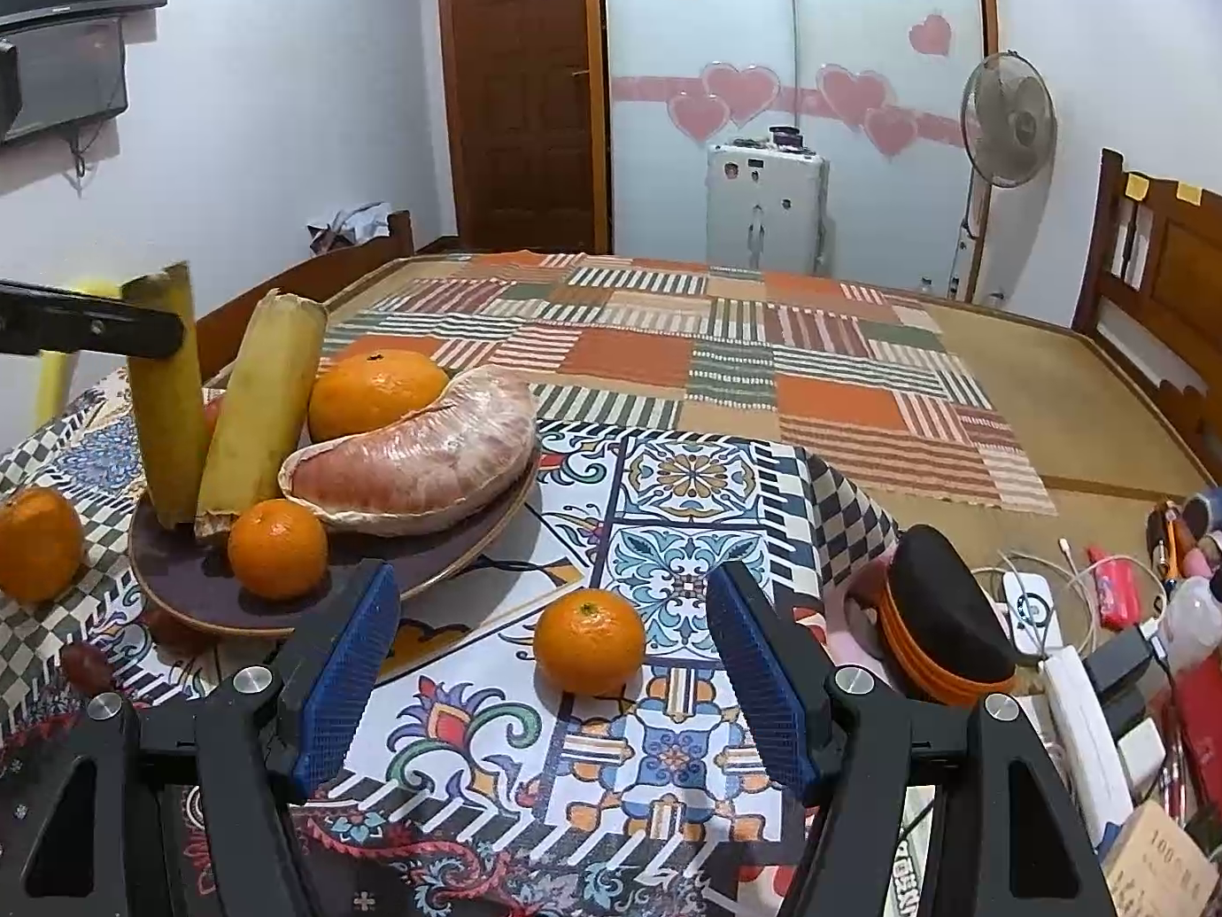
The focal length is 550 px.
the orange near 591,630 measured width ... 3cm
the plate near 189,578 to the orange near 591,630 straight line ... 16cm
